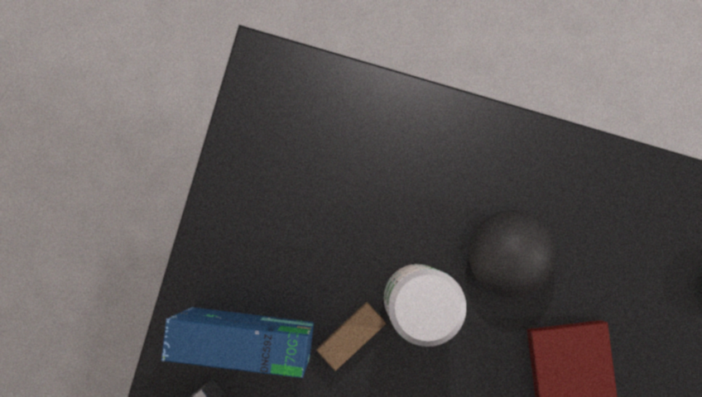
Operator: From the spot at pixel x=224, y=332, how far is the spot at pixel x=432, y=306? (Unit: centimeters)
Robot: 14.3
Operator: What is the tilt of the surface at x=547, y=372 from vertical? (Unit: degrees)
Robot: 90
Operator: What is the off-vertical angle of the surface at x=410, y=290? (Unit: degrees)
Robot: 90
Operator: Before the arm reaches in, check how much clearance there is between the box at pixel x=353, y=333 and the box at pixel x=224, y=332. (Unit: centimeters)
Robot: 0.5
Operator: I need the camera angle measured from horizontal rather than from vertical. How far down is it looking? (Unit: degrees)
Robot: 88
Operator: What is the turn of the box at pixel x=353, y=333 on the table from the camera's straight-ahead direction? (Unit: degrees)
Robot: 49
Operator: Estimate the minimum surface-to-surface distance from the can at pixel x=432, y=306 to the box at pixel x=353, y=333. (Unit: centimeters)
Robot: 0.5
